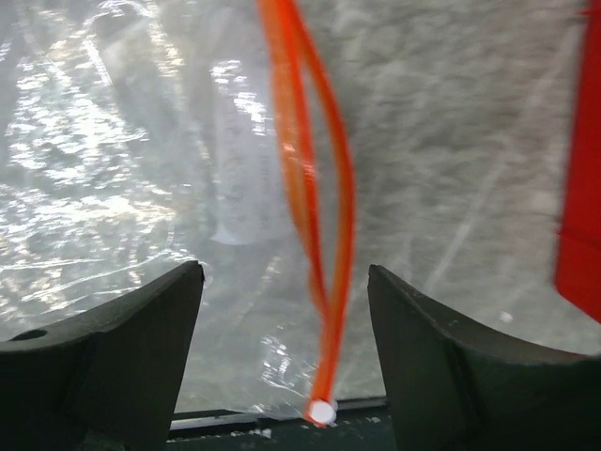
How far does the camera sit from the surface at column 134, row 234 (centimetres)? 24.1 centimetres.
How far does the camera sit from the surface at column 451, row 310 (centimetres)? 9.7 centimetres.
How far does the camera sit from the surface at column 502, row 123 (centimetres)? 24.9 centimetres.
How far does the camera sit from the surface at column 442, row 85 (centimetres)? 23.5 centimetres.
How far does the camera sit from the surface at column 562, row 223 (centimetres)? 27.6 centimetres.
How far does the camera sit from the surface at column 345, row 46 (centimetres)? 22.0 centimetres.
